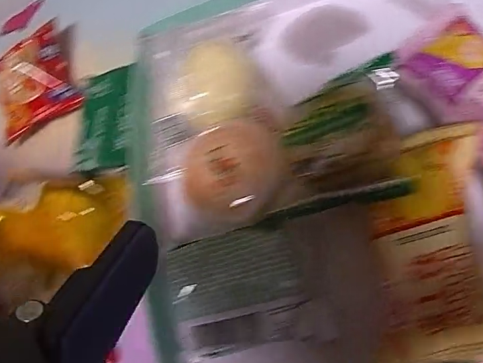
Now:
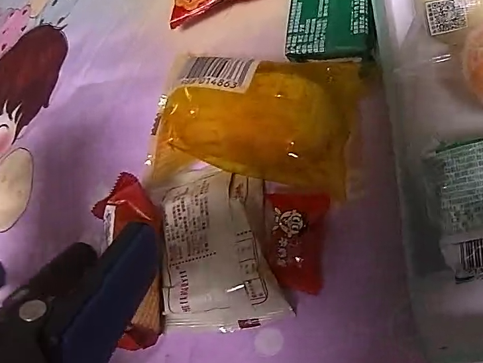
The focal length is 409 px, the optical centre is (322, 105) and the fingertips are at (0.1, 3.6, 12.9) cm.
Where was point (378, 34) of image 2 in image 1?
[132, 149]
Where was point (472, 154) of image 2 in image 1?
[197, 251]
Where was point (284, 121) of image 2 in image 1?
[63, 232]
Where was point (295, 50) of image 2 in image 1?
[80, 167]
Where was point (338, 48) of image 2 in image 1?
[107, 163]
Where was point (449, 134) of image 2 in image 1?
[184, 234]
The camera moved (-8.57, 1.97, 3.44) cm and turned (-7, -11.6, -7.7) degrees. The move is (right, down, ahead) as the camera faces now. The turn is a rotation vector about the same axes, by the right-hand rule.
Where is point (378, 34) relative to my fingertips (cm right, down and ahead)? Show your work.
Match in image 1: (132, 149)
Lens distortion: too large to triangulate
Depth ≈ 18.5 cm
Right of the camera = (x − centre x) × depth / focal length = (378 − 322) × 18.5 / 409 = 2.5 cm
Down from the camera = (y − centre y) × depth / focal length = (34 − 105) × 18.5 / 409 = -3.2 cm
From the fingertips = (right, down, depth) − fingertips = (2.5, -3.2, 18.5) − (0.1, 3.6, 12.9) = (2.4, -6.8, 5.6) cm
Between the fingers? no
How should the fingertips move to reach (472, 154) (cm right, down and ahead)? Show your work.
Match in image 1: (197, 251)
Lens distortion: too large to triangulate
Depth ≈ 15.0 cm
Right of the camera ≈ 5.8 cm
Down from the camera ≈ 1.9 cm
From the fingertips = (right, down, depth) − fingertips = (5.8, 1.9, 15.0) − (0.1, 3.6, 12.9) = (5.7, -1.7, 2.1) cm
Between the fingers? no
